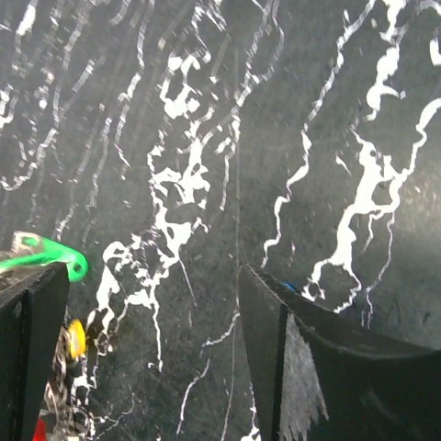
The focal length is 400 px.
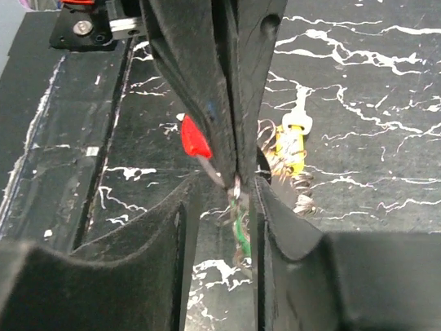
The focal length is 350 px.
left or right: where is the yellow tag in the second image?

right

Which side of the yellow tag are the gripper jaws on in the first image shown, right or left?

right

